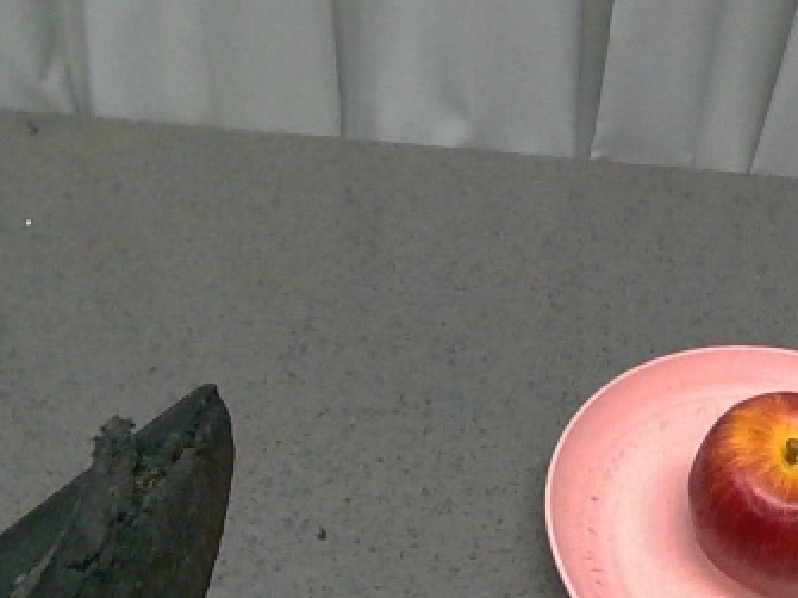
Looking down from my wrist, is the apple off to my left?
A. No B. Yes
A
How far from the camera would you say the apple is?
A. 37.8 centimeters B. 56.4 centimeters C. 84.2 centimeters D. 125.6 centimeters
A
